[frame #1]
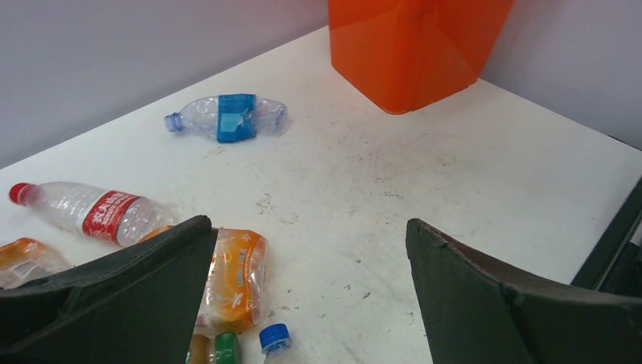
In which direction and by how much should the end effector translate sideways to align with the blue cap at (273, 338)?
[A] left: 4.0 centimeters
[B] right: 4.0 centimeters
A
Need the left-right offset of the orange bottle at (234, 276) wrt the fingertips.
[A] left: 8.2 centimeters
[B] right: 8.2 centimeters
A
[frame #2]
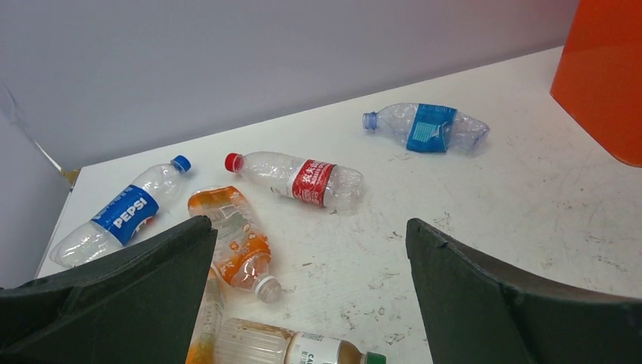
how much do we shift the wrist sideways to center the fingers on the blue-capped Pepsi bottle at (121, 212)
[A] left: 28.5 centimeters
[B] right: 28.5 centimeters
A
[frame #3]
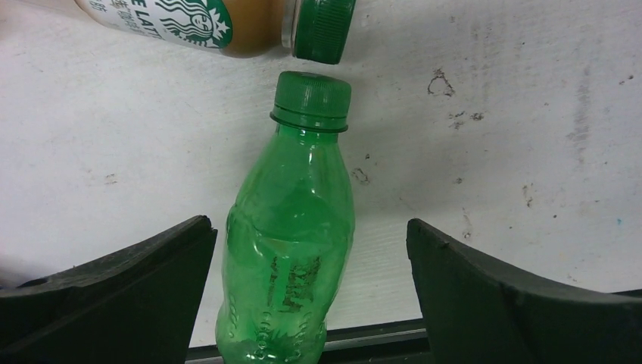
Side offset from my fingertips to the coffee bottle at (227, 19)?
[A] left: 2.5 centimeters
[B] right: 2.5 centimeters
A
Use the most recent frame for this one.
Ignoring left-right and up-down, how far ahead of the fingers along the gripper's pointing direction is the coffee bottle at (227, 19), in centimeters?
2.6 centimeters.
